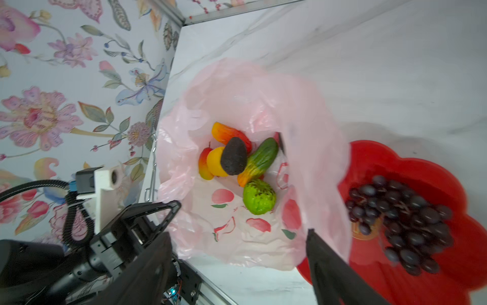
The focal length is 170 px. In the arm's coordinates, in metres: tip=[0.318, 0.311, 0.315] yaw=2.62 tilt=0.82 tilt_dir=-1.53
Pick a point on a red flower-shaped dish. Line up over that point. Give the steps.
Red flower-shaped dish: at (410, 170)
Where the gripper would land: (312, 201)
Error right in the picture ≈ 0.146 m
Error up in the picture ≈ 0.051 m
Picture right, in the arm's axes = (cos(yaw), sin(yaw)) = (cos(2.62), sin(2.62)) = (-0.867, 0.498)
Picture up, in the arm's axes = (-sin(yaw), cos(yaw)) = (-0.498, -0.867)
Move = error right * picture right + error up * picture up = 0.146 * (-0.867, 0.498) + 0.051 * (-0.498, -0.867) = (-0.152, 0.028) m
Goal = tip + move = (0.318, 0.311) + (-0.152, 0.028) = (0.166, 0.339) m
Distance to move = sqrt((-0.152)^2 + 0.028^2) = 0.155 m
Already lined up (within 0.02 m)? 0.155 >= 0.02, so no
